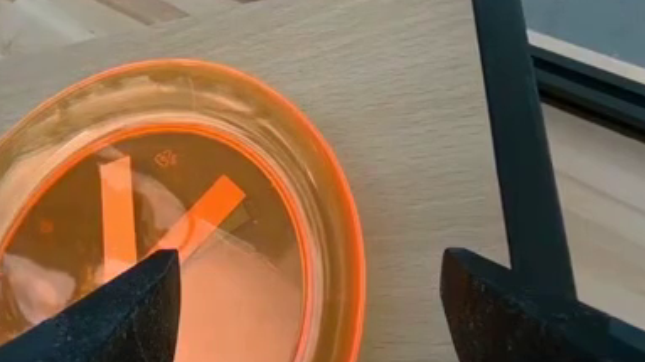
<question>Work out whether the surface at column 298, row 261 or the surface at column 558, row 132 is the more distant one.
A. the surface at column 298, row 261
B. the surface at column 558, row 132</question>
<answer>B</answer>
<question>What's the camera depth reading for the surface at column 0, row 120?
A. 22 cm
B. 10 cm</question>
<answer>A</answer>
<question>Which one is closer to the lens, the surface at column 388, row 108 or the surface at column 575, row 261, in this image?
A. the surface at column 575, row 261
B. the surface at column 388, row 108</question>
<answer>B</answer>
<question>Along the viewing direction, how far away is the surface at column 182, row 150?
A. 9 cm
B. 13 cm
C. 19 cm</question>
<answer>C</answer>
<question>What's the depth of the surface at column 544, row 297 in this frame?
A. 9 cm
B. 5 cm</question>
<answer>A</answer>
